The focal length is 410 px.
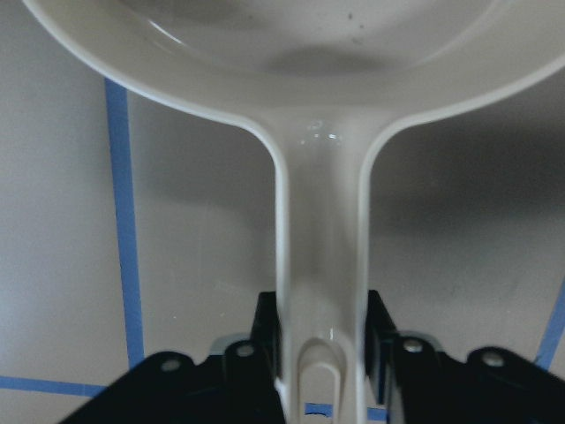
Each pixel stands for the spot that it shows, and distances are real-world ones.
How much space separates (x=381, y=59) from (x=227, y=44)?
67mm

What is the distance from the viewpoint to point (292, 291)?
5.91 inches

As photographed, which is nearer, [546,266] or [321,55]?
[321,55]

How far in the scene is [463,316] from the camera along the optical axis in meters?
0.227

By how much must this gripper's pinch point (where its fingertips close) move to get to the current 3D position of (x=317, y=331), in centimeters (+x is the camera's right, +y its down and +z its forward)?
(-0.1, 0.6, -0.6)

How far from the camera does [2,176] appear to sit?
20.4 cm

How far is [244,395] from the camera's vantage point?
8.2 cm

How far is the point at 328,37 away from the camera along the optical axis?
6.93 inches

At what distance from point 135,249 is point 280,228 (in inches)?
4.15

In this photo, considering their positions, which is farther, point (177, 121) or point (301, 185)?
point (177, 121)

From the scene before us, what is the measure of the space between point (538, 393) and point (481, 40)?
14.0 centimetres

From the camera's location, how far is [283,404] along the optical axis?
14.3 cm

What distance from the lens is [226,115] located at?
14.8 centimetres

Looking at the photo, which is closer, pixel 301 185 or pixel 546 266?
pixel 301 185

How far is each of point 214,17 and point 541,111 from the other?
0.151m

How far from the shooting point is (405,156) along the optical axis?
196 mm

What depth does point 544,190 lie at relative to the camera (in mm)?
201

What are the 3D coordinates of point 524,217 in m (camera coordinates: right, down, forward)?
(0.117, 0.004, 0.206)

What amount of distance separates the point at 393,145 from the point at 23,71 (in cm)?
17.3

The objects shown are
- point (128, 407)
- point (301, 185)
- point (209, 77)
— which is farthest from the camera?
point (209, 77)

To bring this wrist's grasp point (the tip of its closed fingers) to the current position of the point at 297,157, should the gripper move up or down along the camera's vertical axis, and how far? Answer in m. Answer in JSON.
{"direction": "up", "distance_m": 0.059}

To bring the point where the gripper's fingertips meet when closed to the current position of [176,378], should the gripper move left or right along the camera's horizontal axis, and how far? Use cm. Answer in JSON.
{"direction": "left", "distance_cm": 3.8}

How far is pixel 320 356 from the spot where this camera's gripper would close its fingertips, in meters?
0.017

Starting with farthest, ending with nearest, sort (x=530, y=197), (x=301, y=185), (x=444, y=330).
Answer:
(x=444, y=330) → (x=530, y=197) → (x=301, y=185)

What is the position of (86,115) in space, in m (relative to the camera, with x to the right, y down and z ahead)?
(-0.095, -0.045, 0.193)

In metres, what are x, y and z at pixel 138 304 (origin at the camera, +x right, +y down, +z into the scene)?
(-0.084, 0.052, 0.229)

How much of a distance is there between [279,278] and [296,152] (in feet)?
0.156
